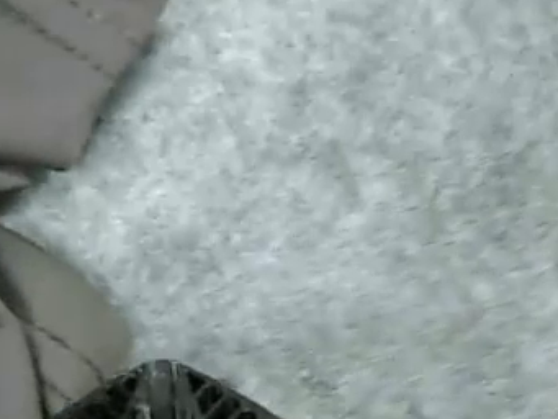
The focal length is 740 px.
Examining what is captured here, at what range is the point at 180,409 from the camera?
0.377 ft

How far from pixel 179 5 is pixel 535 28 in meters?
0.080

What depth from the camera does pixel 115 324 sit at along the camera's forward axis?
0.142m

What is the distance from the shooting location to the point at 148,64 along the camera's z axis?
0.150 meters

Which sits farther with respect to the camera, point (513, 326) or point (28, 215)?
point (513, 326)

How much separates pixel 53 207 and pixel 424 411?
99 millimetres

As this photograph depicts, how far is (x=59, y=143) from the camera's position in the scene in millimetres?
130

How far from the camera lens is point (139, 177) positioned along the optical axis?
5.93 inches

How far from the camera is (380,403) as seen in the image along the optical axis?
174mm

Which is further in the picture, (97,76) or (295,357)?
(295,357)

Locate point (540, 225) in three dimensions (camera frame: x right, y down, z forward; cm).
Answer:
(6.1, 0.4, 18.2)

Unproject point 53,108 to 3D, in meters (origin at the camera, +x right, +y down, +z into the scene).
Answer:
(-0.039, -0.018, 0.128)

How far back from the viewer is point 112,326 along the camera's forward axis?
141 millimetres

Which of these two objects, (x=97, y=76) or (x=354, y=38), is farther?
(x=354, y=38)

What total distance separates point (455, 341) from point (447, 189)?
0.118 ft

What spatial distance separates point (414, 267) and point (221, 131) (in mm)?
55

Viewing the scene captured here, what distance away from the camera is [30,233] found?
0.145 metres

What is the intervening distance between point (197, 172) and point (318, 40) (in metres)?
0.038

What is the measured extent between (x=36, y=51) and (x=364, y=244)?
8.1cm

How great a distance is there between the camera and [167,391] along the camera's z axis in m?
0.119

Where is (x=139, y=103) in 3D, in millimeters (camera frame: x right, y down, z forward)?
(-28, -21, 150)
